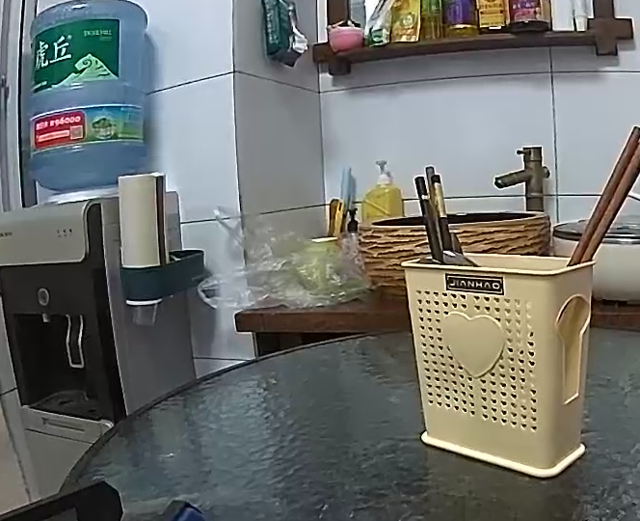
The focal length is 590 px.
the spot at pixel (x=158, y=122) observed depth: 127.0 cm
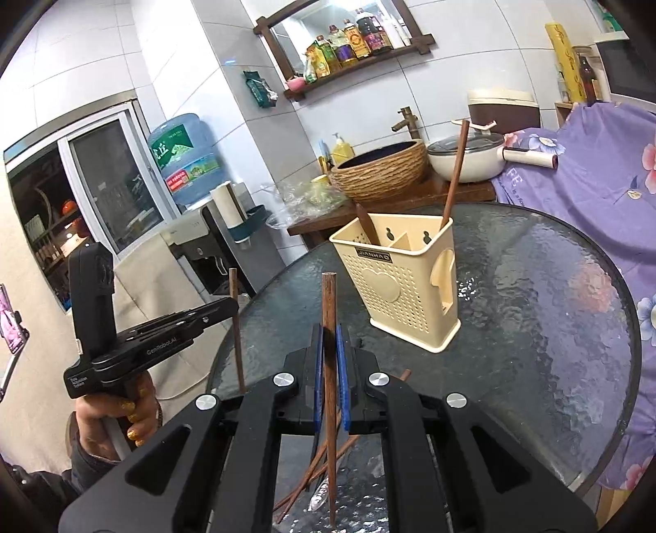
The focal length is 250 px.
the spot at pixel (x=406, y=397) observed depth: 6.6 cm
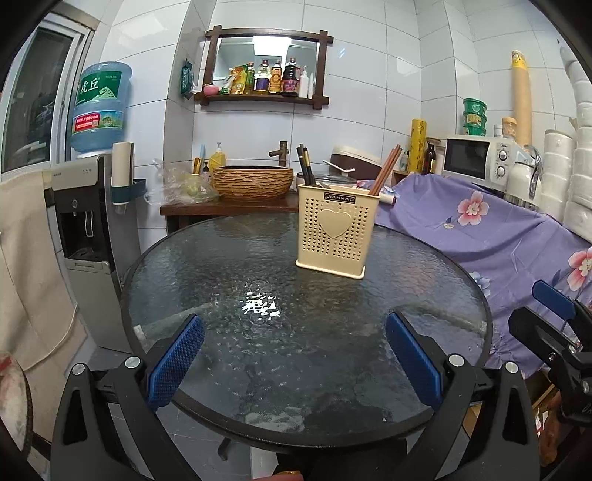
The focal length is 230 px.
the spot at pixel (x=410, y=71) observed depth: 108.2 cm
